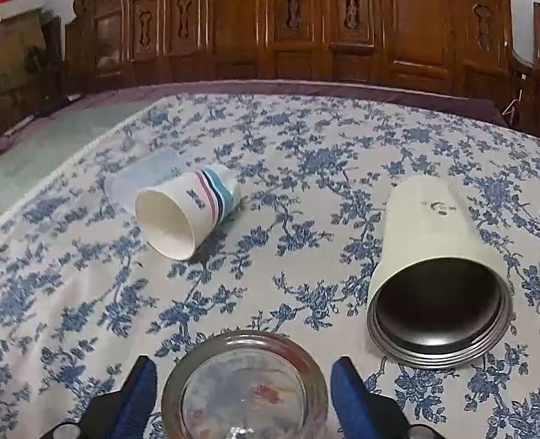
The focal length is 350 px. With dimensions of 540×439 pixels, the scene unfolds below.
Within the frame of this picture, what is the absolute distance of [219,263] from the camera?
0.994 feet

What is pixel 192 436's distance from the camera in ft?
0.293

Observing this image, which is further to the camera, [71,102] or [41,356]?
[71,102]

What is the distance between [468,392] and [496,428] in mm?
33

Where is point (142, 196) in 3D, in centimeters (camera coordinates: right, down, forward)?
(-11.1, -2.2, 29.5)

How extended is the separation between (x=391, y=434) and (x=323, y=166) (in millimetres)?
386

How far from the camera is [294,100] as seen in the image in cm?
67.9

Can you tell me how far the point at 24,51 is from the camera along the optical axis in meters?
1.434

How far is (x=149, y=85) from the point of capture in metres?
1.519

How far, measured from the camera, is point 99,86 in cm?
163.5

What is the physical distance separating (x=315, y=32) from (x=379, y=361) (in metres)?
1.286

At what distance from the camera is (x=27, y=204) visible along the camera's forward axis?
444mm

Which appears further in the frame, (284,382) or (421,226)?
(421,226)

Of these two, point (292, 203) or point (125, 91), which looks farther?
point (125, 91)

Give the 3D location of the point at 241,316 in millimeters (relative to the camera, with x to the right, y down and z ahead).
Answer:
(-21, 71, 253)

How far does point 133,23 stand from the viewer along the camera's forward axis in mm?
1442

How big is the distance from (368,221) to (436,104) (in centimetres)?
88.3
